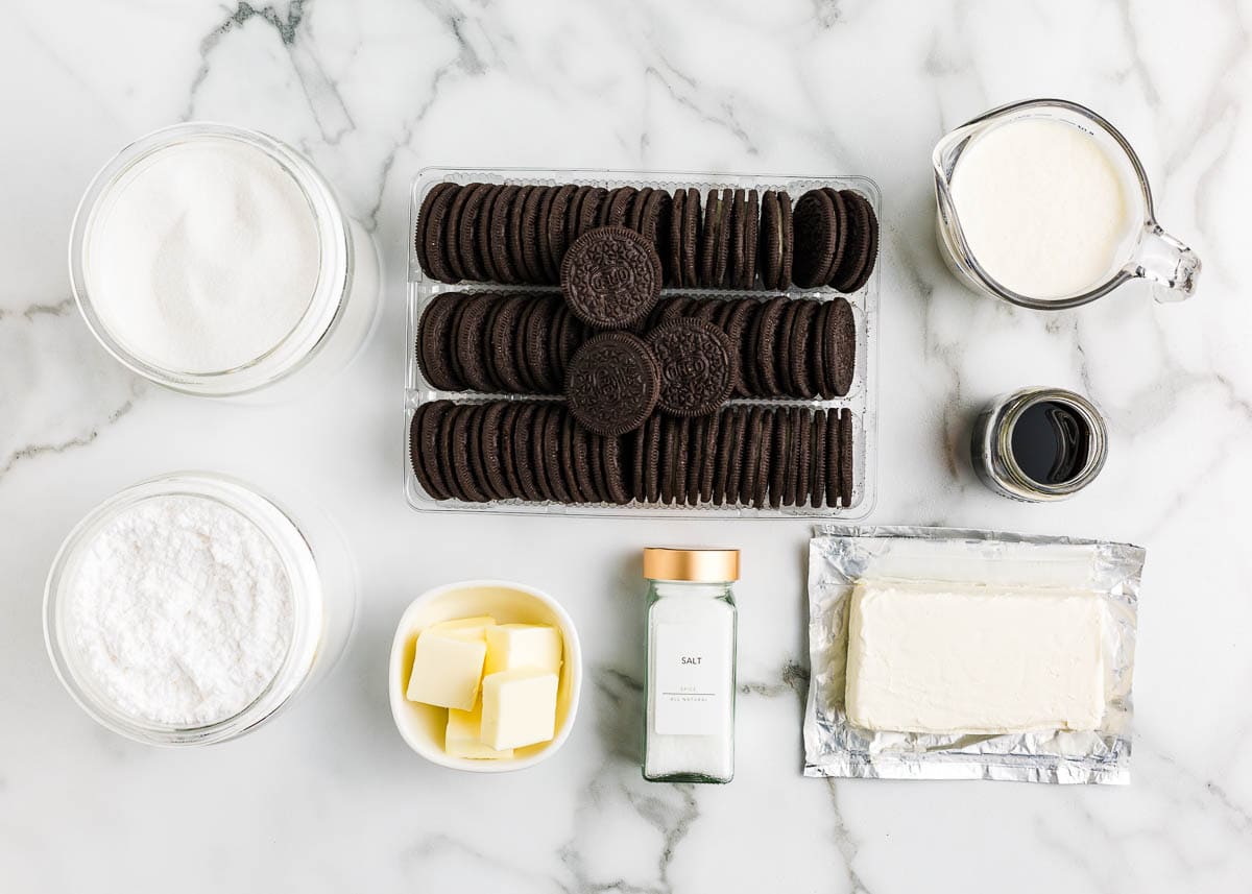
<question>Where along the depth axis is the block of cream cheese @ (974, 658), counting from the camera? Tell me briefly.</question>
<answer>Approximately 20.4 inches.</answer>
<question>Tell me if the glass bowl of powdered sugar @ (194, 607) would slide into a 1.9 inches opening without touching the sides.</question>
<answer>No.</answer>
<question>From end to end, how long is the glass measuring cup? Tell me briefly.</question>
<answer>Best guess, 5.0 inches.</answer>
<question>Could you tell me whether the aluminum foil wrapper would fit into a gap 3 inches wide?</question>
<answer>No.</answer>
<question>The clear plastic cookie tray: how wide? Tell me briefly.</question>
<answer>roughly 8.6 inches</answer>
